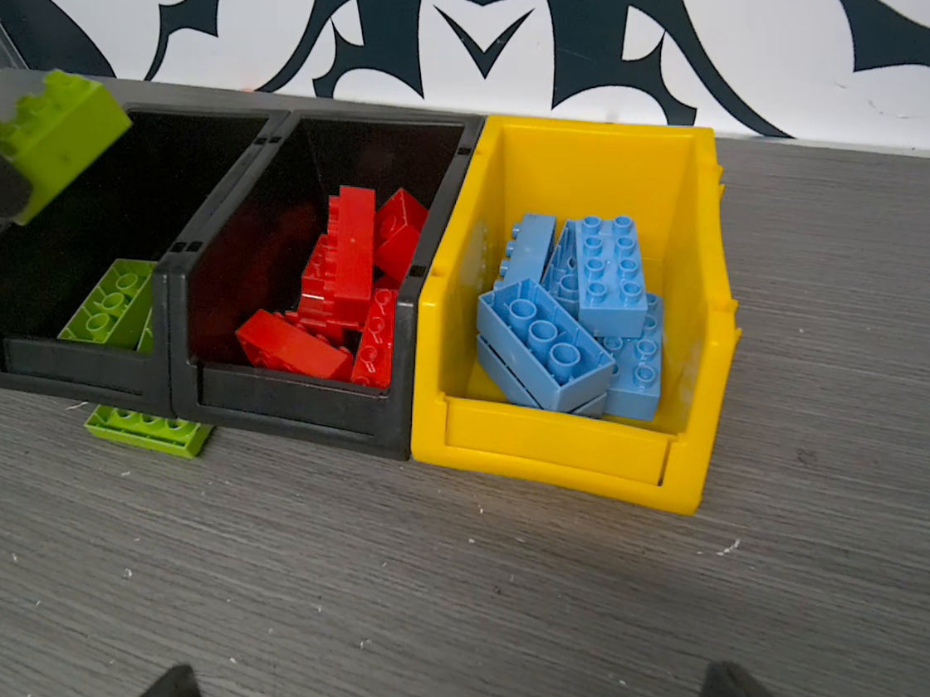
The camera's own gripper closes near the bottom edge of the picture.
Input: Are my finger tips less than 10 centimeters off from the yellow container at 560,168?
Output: no
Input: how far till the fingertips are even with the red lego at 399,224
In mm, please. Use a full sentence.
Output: The approach-axis offset between the TCP and the red lego at 399,224 is 253 millimeters.
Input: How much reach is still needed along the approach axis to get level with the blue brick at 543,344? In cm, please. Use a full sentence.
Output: Along the tool axis, the blue brick at 543,344 sits beyond the tool tip by 16.6 centimeters.
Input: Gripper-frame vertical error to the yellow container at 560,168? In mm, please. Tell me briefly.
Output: You'd move 42 millimeters up.
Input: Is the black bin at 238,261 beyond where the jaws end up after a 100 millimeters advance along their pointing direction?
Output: yes
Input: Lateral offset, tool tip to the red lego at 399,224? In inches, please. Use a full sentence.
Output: Measured sideways from the fingers, the position of the red lego at 399,224 is 1.1 inches to the left.
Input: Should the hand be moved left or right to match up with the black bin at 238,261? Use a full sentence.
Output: To reach the black bin at 238,261, the hand has to go left.
